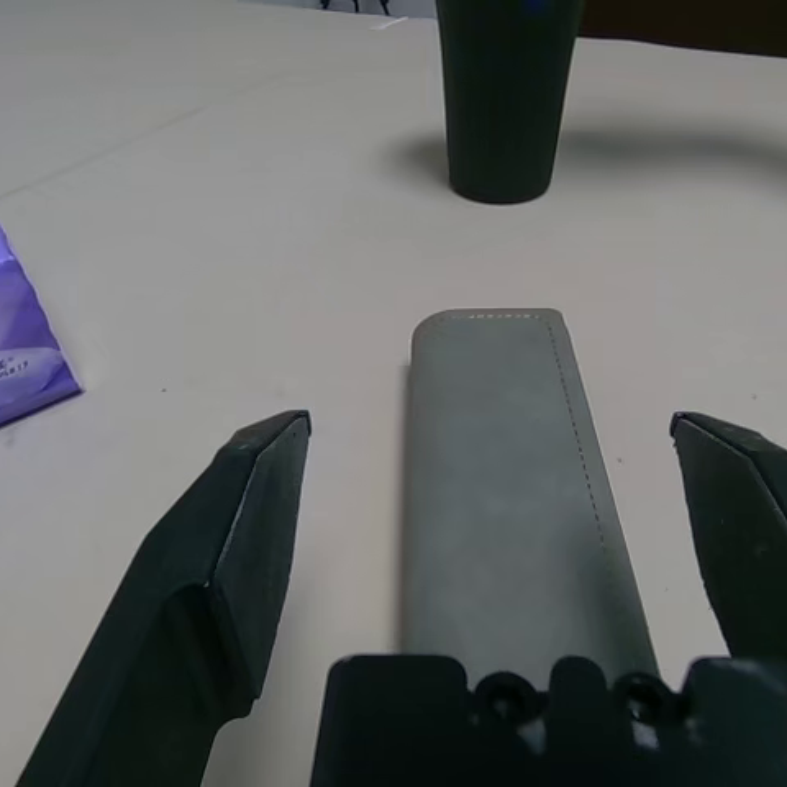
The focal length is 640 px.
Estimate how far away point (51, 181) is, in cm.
38.4
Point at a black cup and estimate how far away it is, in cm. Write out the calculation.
Position in the image: (505, 48)
Endpoints: (446, 101), (563, 101)
Apparent span = 563 - 446 = 117 px
Real span ~ 6.0 cm
Depth = focal length * real span / apparent span = 640 * 6.0 / 117 = 32.8 cm
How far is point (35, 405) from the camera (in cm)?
23.0
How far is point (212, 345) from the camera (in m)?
0.263
